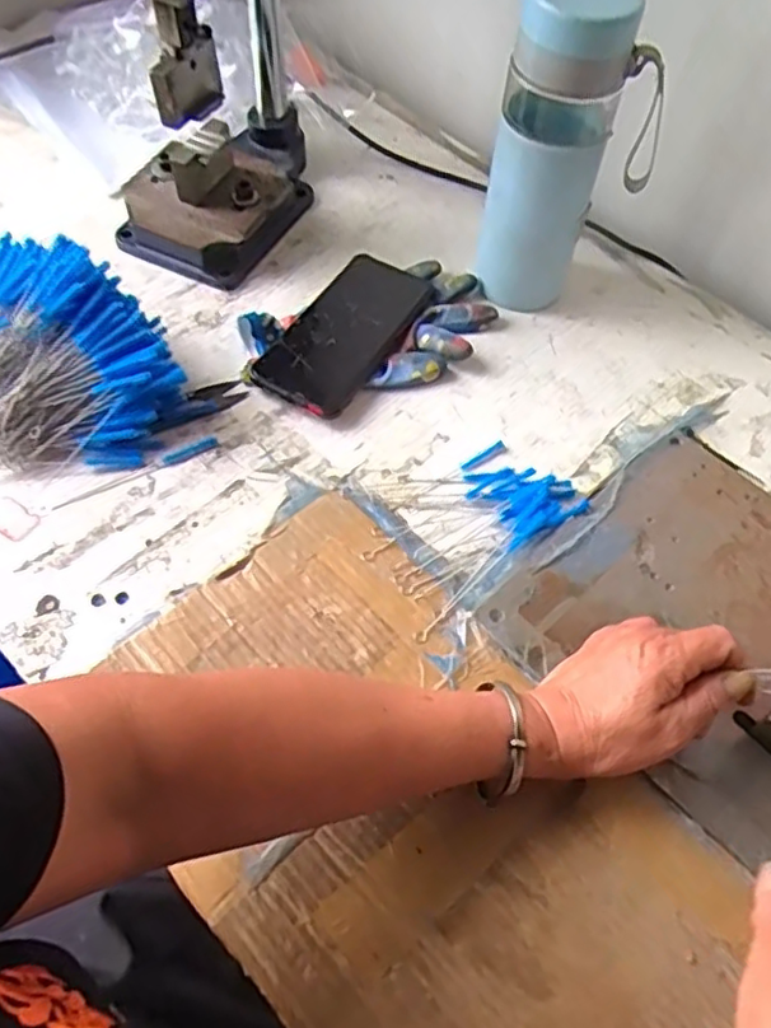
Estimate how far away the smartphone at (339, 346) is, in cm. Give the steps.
Edge pixels: (402, 270), (282, 400)
Actual size parallel to the image plane ≈ 13.9 cm
Size in pixels = √((402 − 282)² + (400 − 270)²) = 177 px
Focal length ≈ 770 px
Distance from the camera = focal length × actual size ÷ size in pixels = 770 × 13.9 ÷ 177 = 60.5 cm
